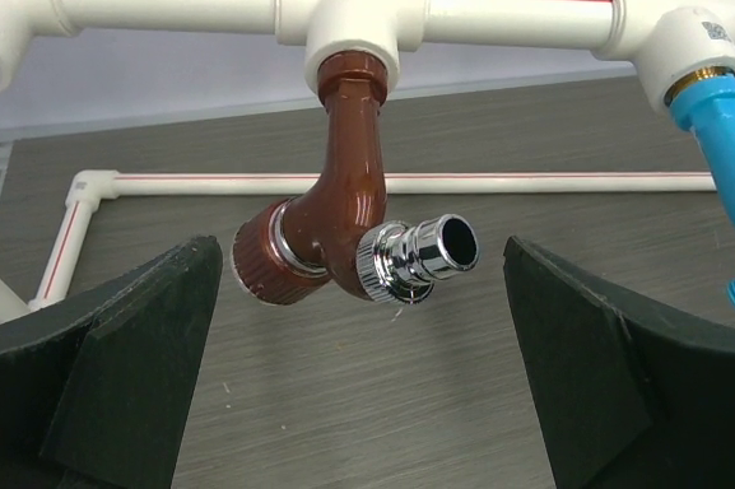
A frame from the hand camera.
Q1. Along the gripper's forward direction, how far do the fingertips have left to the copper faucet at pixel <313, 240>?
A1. 0.3 inches

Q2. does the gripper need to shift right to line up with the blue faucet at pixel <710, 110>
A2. Yes

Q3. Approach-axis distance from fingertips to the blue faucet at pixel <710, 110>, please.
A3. 2.7 inches

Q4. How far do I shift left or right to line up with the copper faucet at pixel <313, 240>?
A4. Left by 0.6 inches

